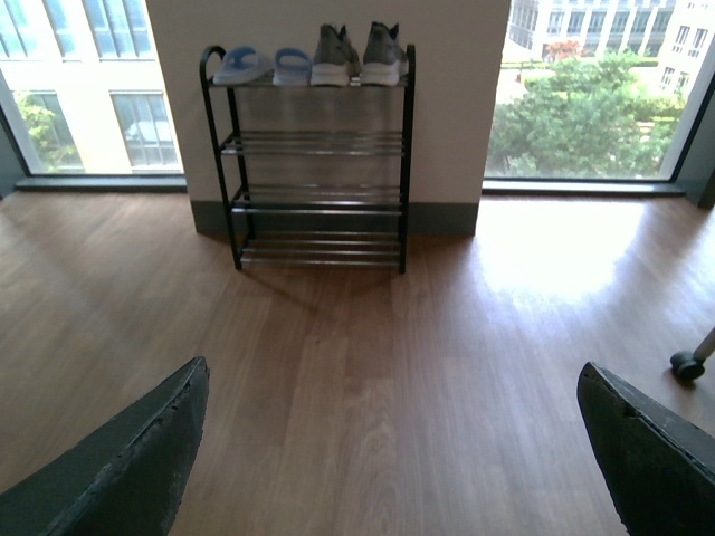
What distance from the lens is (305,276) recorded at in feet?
4.066

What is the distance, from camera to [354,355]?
984mm

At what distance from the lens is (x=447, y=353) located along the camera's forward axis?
0.987m

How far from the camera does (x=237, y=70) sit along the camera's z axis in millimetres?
1070

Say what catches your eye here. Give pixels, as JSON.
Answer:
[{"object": "rack", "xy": [315, 168]}]

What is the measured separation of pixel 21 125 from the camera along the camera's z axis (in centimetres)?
165.4

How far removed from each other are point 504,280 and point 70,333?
1099 mm

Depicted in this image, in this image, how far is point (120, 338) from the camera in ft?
3.349

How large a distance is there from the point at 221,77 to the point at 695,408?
1.239 metres

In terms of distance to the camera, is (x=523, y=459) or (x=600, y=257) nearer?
(x=523, y=459)

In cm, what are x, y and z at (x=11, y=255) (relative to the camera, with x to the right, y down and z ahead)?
(-106.0, -5.6, 134.9)

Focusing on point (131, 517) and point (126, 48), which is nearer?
point (131, 517)

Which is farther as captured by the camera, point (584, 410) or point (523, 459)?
point (523, 459)

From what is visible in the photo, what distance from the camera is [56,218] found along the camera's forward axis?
155.3 cm

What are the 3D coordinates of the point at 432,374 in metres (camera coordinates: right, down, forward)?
(0.158, 0.214, 0.937)

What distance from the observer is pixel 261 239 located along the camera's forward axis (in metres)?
1.414

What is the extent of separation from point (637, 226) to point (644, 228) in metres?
0.021

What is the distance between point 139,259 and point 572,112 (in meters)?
1.518
